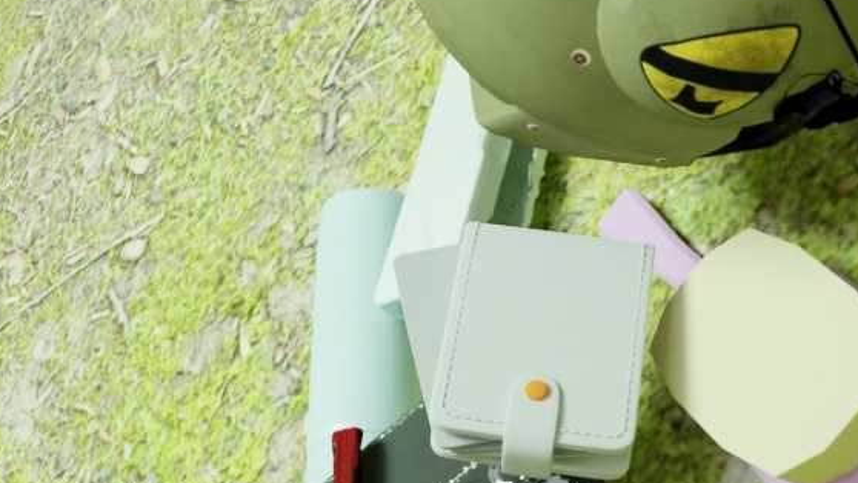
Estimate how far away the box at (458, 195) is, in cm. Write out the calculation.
Edges: (459, 63), (383, 307)
True size ≈ 14.2 cm
Apparent size = √((459 - 383)² + (307 - 63)²) = 256 px
Focal length ≈ 1410 px
Depth = focal length · true size / apparent size = 1410 · 14.2 / 256 = 78.2 cm
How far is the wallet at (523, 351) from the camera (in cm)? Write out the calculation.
Edges: (523, 227), (524, 477)
True size ≈ 10.9 cm
Apparent size = √((524 - 523)² + (477 - 227)²) = 250 px
Depth = focal length · true size / apparent size = 1410 · 10.9 / 250 = 61.5 cm
